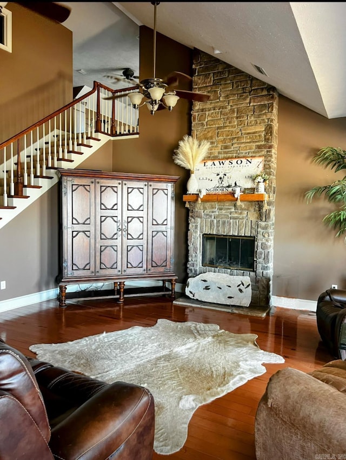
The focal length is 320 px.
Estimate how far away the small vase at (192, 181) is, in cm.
549.4
